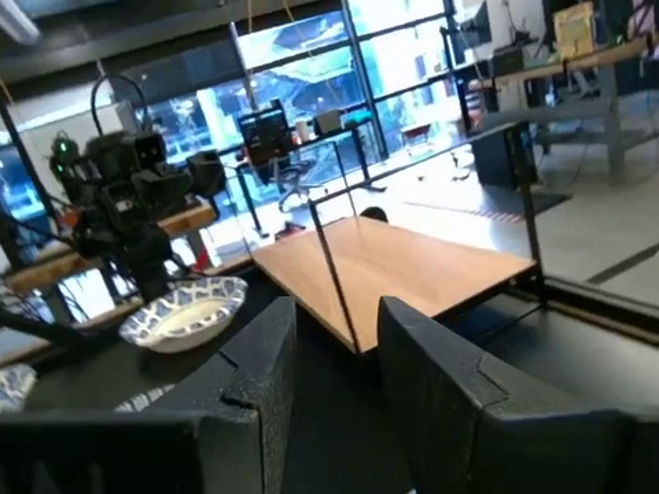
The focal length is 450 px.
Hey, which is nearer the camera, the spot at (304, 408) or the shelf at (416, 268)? The spot at (304, 408).
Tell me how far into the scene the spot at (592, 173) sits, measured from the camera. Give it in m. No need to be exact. 3.45 m.
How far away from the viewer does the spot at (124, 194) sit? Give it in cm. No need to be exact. 54 cm.
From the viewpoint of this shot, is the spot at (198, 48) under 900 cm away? Yes.
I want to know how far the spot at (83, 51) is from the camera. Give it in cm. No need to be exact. 363 cm.
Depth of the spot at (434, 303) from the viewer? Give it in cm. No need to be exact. 41 cm.
